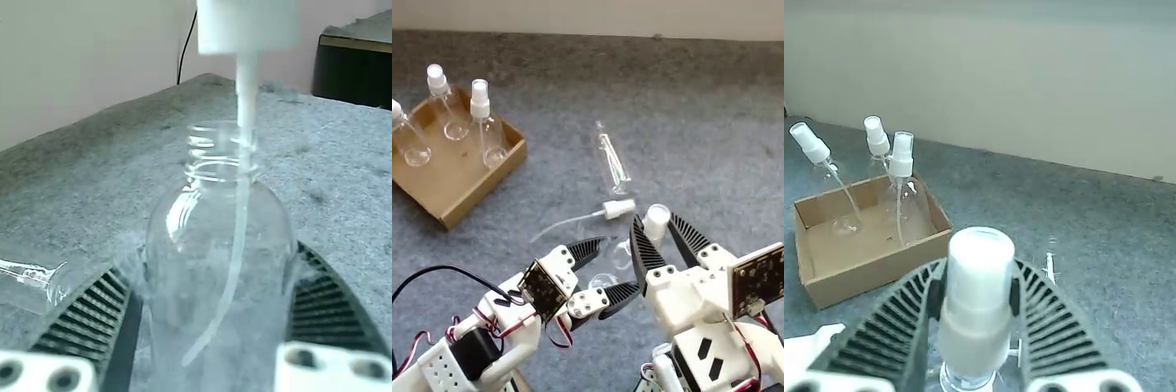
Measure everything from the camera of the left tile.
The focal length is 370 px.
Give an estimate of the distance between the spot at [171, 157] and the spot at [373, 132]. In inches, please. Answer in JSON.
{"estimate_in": 10.7}

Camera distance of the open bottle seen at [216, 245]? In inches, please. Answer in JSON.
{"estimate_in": 4.7}

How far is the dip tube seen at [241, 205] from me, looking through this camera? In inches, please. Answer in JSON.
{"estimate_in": 4.6}

